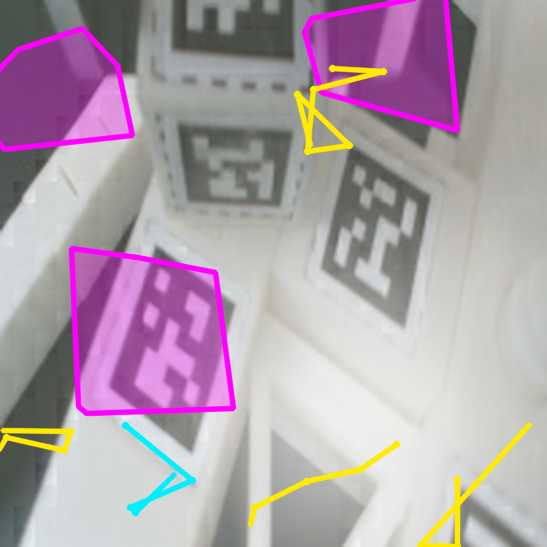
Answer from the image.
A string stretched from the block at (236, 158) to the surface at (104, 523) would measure 4.8 centimeters.
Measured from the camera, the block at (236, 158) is 7.4 centimeters away.
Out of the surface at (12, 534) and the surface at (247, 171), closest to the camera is the surface at (247, 171).
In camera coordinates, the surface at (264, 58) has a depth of 6.6 centimeters.
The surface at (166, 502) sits 8.5 centimeters from the camera.
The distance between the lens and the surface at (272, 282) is 9.8 centimeters.
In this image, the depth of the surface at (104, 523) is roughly 8.3 centimeters.
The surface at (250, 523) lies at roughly 9.3 centimeters from the camera.
